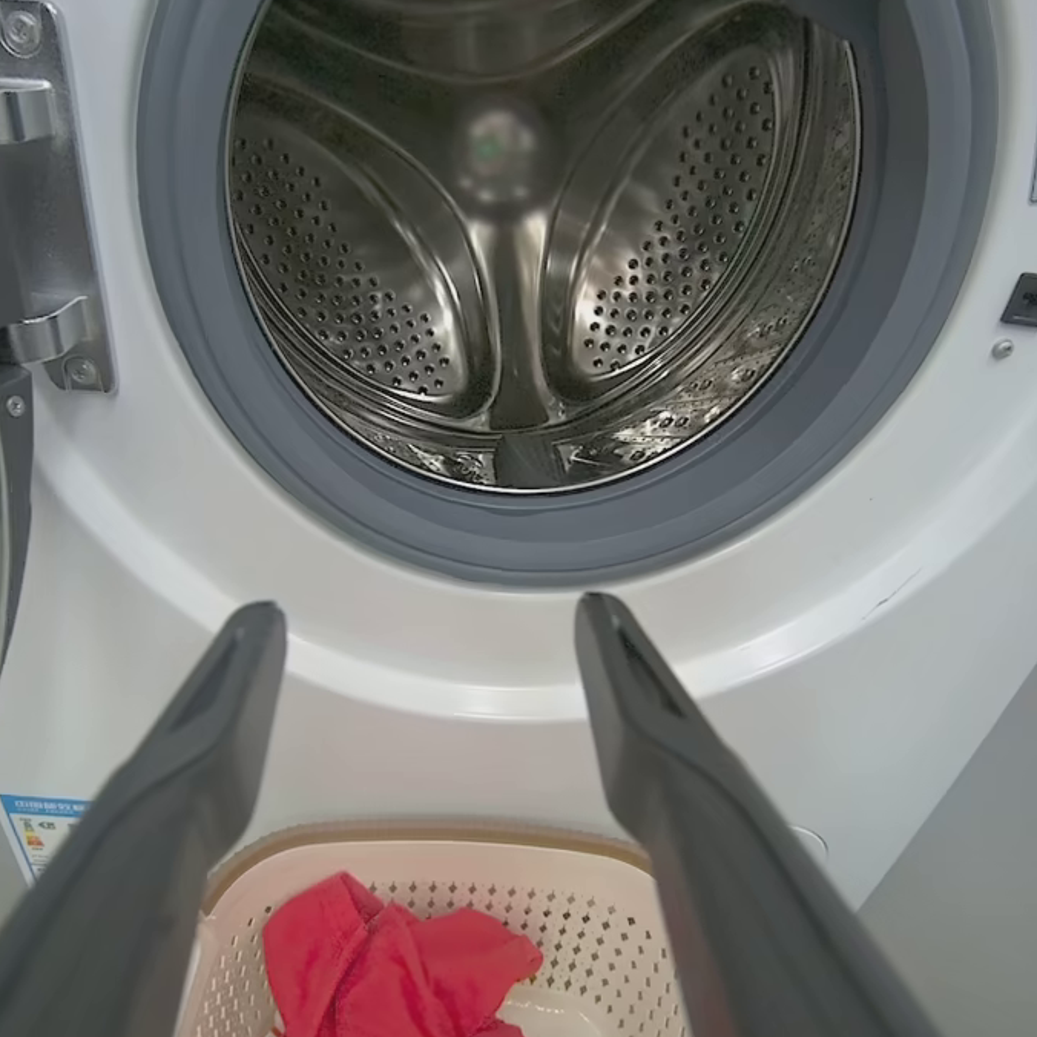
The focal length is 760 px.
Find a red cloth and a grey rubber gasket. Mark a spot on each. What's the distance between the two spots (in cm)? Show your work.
Red cloth: pixel (387, 982), depth ≈ 37.8 cm
Grey rubber gasket: pixel (618, 530), depth ≈ 37.3 cm
Offset across the image ≈ 25.9 cm
Depth offset = 37.8 − 37.3 = 0.5 cm
Total distance = √(offset across the image² + depth offset²) = √(25.9² + 0.5²) = 25.9 cm
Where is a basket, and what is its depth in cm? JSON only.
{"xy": [565, 885], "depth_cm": 44.1}
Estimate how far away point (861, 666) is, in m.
0.393
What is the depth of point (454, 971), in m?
0.396
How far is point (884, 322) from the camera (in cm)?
31.9
